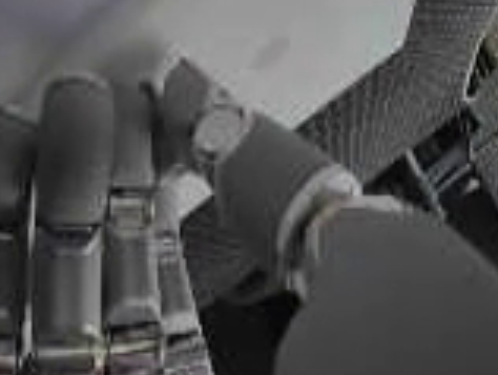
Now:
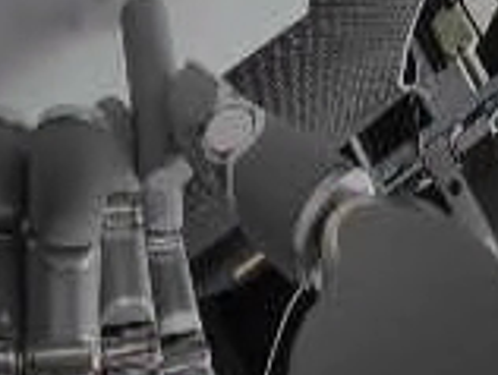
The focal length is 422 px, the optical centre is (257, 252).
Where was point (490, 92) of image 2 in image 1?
out of view
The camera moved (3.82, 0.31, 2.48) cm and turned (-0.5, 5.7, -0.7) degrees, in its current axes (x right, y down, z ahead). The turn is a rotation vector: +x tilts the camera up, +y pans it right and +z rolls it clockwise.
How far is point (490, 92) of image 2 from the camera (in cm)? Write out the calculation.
In image 1: out of view, so can't triangulate
Depth ≈ 109.7 cm
